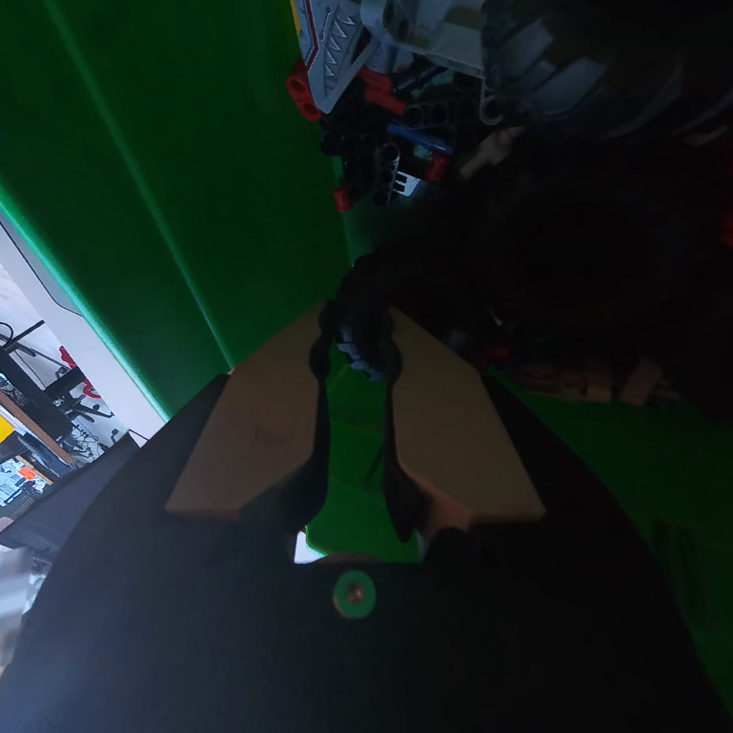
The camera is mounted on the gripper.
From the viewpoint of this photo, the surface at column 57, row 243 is 2.9 in away.
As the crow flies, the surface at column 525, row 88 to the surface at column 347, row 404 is 5.2 in.
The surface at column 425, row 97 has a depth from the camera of 4.2 in.
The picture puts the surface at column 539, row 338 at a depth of 5.9 in.
